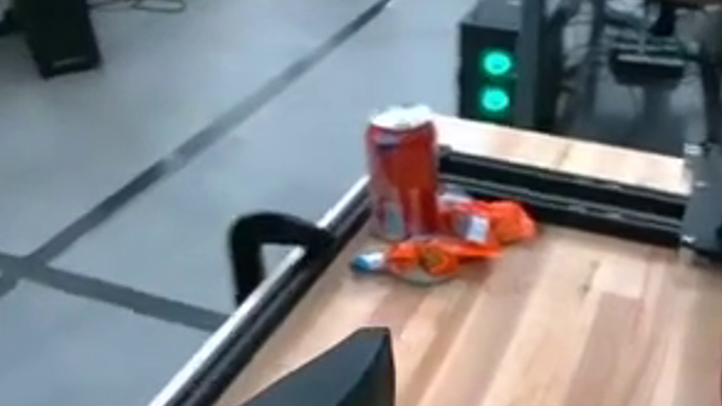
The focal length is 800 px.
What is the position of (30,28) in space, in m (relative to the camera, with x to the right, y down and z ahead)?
(-1.238, -0.663, 3.329)

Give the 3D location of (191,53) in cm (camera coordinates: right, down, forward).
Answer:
(-69.1, -62.6, 355.7)

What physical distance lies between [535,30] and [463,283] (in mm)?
1328

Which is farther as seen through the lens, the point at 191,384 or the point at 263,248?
the point at 263,248

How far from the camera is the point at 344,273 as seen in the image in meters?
0.739

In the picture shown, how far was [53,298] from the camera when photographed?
217.0cm

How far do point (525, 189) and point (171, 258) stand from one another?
5.308 ft

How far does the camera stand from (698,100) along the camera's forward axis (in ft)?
8.853

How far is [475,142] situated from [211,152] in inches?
77.96

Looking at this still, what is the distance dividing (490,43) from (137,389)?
4.265 ft

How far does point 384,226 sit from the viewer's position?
76.6 centimetres

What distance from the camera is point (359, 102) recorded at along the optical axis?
10.072 feet

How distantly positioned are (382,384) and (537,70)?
2012 millimetres

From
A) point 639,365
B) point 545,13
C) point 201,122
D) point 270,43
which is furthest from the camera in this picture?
point 270,43

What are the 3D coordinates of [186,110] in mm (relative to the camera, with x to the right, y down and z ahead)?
(-619, -336, 3091)

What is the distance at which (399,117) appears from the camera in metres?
0.724

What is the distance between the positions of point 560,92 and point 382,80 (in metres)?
0.971

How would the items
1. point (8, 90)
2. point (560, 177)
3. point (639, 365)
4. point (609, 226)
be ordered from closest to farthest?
point (639, 365)
point (609, 226)
point (560, 177)
point (8, 90)

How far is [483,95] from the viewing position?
2389 millimetres

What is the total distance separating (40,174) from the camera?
107.91 inches

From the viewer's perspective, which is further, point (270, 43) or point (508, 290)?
point (270, 43)

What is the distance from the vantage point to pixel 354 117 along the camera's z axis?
2.969 m

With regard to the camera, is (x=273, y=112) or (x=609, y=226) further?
(x=273, y=112)
